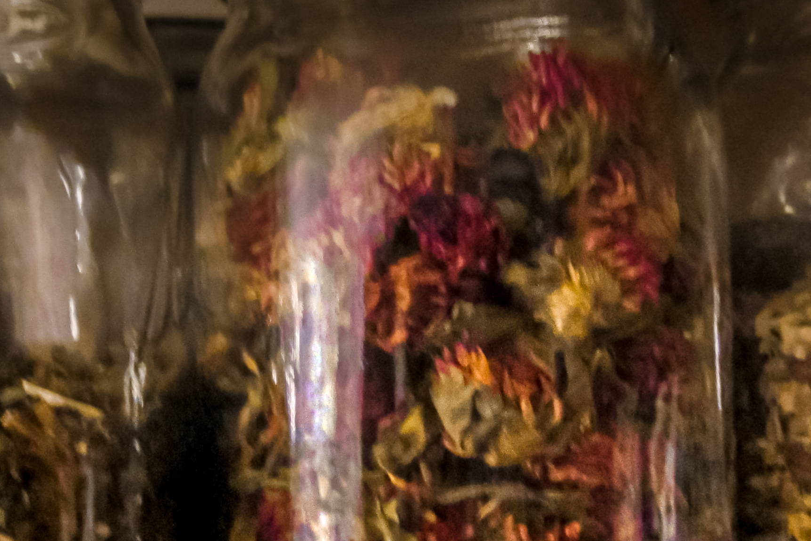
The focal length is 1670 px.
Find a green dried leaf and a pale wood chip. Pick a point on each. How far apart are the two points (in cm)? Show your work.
Green dried leaf: at (455, 407), depth ≈ 24.3 cm
Pale wood chip: at (62, 401), depth ≈ 25.5 cm
Offset across the image ≈ 6.0 cm
Depth offset = 25.5 − 24.3 = 1.2 cm
Straight-line distance = √(offset across the image² + depth offset²) = √(6.0² + 1.2²) = 6.1 cm
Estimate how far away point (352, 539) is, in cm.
24.7
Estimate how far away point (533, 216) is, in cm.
24.9
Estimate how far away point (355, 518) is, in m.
0.248
